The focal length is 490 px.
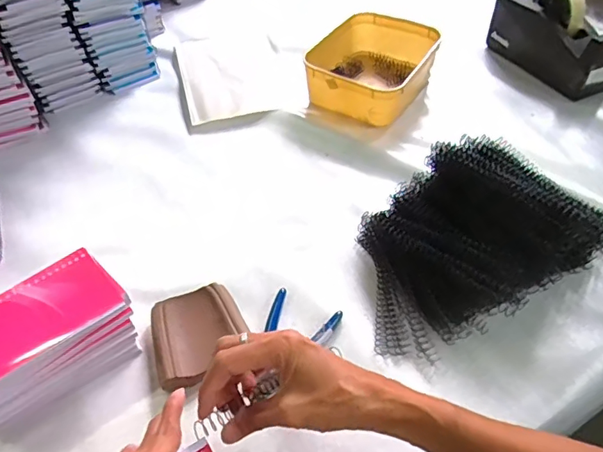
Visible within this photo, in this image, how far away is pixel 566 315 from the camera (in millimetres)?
482

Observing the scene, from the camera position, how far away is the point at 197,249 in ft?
1.868

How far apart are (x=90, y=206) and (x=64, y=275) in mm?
194

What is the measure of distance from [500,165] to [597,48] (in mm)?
336

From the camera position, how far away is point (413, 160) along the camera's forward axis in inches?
25.22

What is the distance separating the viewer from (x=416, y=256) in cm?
48.2

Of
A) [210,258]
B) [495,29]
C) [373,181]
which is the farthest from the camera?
[495,29]

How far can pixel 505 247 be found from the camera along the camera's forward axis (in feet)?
1.484

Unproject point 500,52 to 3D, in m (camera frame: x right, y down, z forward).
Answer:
(0.337, -0.293, 0.831)

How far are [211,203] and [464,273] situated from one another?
0.325m

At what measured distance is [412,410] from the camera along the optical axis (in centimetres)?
32.1

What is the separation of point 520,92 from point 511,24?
0.122 meters

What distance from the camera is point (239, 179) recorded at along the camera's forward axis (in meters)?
0.652

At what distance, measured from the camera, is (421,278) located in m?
0.475

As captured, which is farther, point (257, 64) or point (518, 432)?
point (257, 64)

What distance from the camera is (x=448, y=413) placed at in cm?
32.2

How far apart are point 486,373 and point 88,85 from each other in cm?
70.3

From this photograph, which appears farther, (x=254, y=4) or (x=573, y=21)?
(x=254, y=4)

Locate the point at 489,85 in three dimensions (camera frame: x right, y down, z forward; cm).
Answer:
(31.0, -23.2, 81.2)

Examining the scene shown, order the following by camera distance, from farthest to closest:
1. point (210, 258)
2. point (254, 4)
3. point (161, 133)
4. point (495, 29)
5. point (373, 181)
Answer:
point (254, 4) → point (495, 29) → point (161, 133) → point (373, 181) → point (210, 258)

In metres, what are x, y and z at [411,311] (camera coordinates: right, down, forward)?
(0.106, 0.083, 0.477)

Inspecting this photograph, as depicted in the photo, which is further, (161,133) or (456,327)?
(161,133)

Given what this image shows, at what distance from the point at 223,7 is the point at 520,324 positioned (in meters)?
0.870
